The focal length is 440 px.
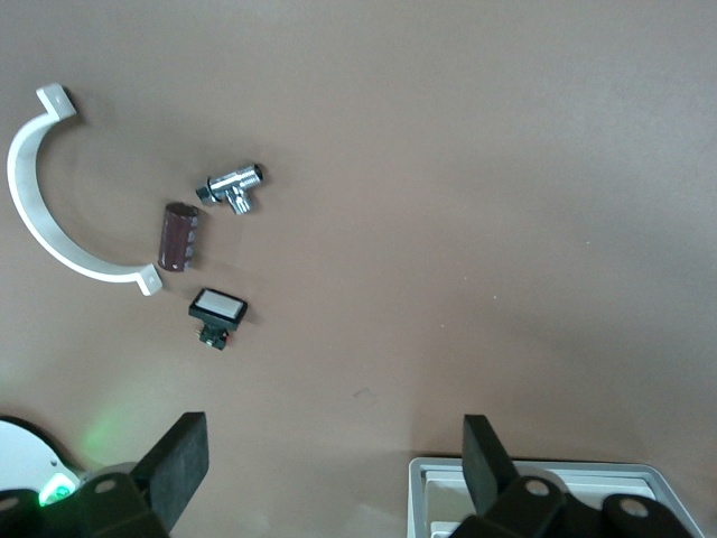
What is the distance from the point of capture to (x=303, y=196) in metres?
0.397

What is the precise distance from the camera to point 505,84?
342mm

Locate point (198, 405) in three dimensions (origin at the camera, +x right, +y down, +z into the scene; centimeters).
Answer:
(-19.7, 15.9, 52.2)

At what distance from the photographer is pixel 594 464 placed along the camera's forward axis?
50.3 centimetres

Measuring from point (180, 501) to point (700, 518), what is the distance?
25.91 inches

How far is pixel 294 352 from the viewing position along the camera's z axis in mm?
475

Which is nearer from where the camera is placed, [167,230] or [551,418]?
[167,230]

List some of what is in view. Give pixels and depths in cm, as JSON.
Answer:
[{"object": "white curved clip", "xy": [40, 223], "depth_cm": 41.9}, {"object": "chrome fitting", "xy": [232, 186], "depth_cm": 37.8}, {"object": "brown cylinder", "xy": [180, 235], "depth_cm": 40.0}]

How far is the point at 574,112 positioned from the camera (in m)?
0.346

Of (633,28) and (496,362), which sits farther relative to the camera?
(496,362)

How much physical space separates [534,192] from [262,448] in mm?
434

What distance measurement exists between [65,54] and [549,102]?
40.3 centimetres

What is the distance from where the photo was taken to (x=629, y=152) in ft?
1.167

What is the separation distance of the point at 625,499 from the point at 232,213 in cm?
37.8

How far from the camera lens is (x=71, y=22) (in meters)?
0.352

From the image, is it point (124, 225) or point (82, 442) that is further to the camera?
point (82, 442)

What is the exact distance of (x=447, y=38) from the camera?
0.332 m

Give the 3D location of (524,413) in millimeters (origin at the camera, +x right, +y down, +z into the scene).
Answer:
(182, 156, 483)
